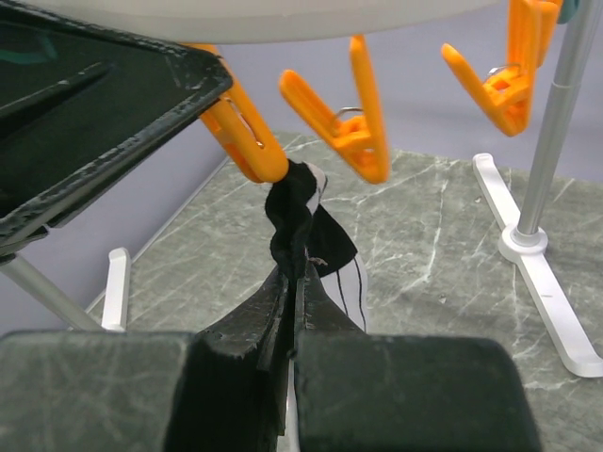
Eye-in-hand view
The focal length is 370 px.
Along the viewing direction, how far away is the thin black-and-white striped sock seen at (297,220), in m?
0.142 metres
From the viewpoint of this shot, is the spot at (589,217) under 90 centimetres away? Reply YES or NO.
YES
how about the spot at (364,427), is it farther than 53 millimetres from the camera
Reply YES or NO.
NO
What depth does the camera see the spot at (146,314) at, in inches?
22.9 inches
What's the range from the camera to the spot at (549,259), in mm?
505 millimetres
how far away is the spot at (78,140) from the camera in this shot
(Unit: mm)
100 millimetres
